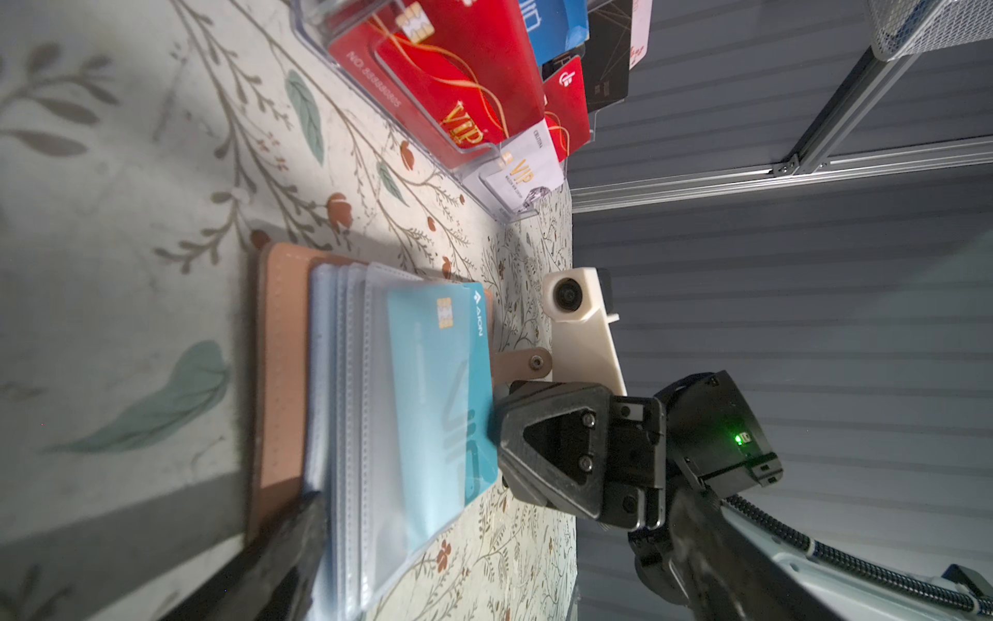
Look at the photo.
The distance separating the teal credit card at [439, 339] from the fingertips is 5.9 cm.
